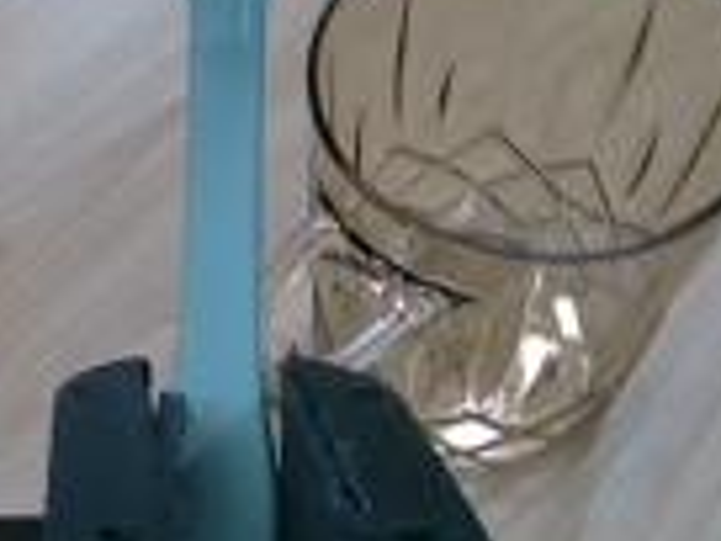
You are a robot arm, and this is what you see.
[INFO] camera proximity the pale blue toothbrush located at x=209, y=289 vs the spot at x=554, y=405: The pale blue toothbrush located at x=209, y=289
[INFO] camera proximity the spot at x=522, y=352 vs the spot at x=474, y=151: The spot at x=522, y=352
[INFO] camera proximity the spot at x=299, y=448 vs the spot at x=363, y=34: The spot at x=299, y=448
[INFO] camera proximity the spot at x=675, y=469 vs the spot at x=389, y=225: The spot at x=389, y=225
[INFO] distance from the spot at x=474, y=151 to the pale blue toothbrush located at x=209, y=289: 0.190 meters
[INFO] the spot at x=675, y=469 / the spot at x=522, y=352 distance: 0.081 meters
